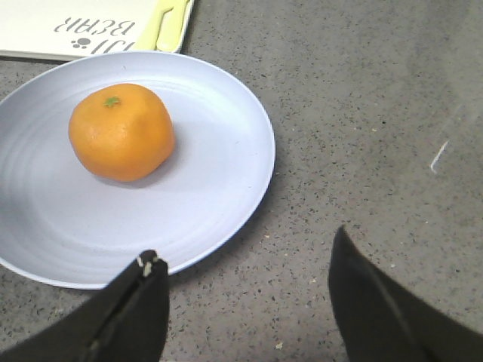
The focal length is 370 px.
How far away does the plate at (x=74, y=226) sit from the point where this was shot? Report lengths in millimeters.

The depth is 270 mm.

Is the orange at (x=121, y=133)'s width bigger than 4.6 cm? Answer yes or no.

yes

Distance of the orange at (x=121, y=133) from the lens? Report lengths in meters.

Roughly 0.252 m from the viewpoint.

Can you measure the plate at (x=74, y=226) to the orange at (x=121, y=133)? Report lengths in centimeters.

Somewhere around 7.9 cm.

